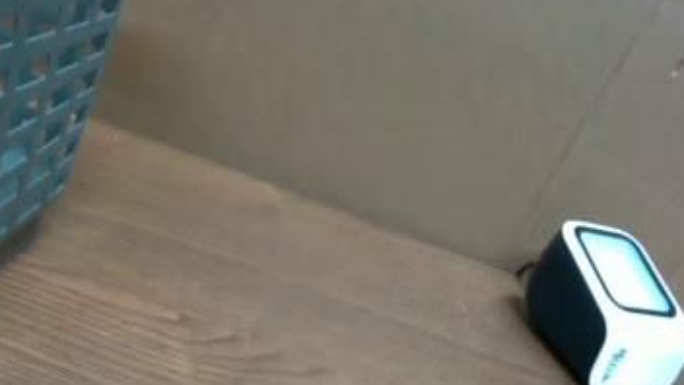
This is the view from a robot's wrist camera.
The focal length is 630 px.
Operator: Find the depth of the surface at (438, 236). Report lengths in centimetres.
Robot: 64.7 cm
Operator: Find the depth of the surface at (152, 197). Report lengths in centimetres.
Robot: 51.6 cm
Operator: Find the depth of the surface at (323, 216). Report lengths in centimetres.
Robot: 60.3 cm
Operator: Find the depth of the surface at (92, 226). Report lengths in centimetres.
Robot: 44.7 cm
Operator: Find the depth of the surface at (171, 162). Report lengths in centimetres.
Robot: 59.3 cm
